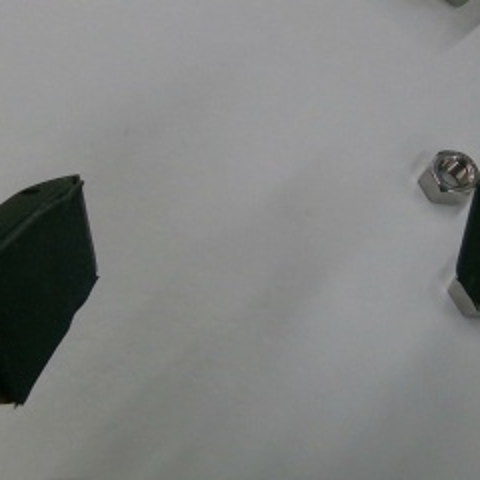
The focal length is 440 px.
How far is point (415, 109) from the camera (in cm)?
21.1
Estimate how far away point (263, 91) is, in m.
0.21
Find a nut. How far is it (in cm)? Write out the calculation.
Pixel: (447, 183)
Edges: (434, 200), (466, 157)
Span in the image = √((466 - 434)² + (200 - 157)²) = 54 px
Real span ≈ 2.3 cm
Depth = focal length · real span / span in the image = 440 · 2.3 / 54 = 18.7 cm
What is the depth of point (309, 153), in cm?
20.0
